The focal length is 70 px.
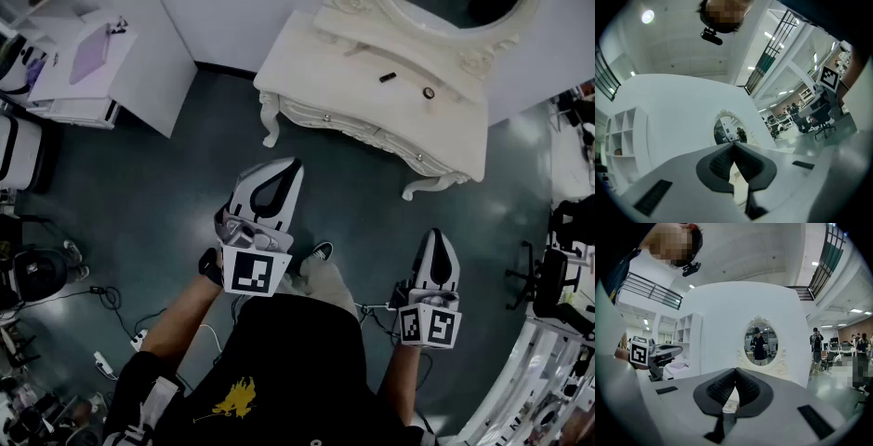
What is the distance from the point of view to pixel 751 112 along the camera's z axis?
1.14 metres

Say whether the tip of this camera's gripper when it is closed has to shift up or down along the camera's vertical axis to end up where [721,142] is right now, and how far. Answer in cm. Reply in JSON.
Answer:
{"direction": "down", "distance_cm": 36.9}

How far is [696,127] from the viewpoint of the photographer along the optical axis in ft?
2.58

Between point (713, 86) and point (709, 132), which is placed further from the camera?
point (713, 86)

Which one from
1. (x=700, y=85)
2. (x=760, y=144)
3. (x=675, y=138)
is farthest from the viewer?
(x=700, y=85)

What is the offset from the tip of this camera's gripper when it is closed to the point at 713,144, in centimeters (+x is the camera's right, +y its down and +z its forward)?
(-26.3, 36.4, 64.0)

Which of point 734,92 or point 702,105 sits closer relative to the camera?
point 702,105

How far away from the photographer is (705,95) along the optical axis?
3.391 ft

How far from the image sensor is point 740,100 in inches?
47.01

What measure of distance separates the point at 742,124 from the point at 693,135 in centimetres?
71.9

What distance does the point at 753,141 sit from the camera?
874mm

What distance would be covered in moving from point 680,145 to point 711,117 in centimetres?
54.6

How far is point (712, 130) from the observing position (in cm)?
82.5

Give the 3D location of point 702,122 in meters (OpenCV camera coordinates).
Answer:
(-0.427, 0.157, 0.840)

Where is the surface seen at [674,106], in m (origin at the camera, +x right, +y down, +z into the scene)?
(-0.905, -0.064, 0.803)

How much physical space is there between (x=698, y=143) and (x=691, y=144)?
9.7 cm

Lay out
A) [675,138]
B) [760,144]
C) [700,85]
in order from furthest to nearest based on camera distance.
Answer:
1. [700,85]
2. [760,144]
3. [675,138]

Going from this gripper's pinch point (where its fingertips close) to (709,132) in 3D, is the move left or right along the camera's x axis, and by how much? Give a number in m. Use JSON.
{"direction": "left", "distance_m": 0.326}

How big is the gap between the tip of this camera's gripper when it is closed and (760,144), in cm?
99.3

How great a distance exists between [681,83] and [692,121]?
2.770 feet

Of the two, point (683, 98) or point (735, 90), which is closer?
point (683, 98)

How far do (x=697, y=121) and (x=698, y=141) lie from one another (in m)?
0.27

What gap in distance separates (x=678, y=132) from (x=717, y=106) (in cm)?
66.4

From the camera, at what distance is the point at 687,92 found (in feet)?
3.17

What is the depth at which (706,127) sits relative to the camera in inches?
32.34

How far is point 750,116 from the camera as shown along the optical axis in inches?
42.66

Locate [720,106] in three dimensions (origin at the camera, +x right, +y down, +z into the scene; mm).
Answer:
(-211, -73, 1014)
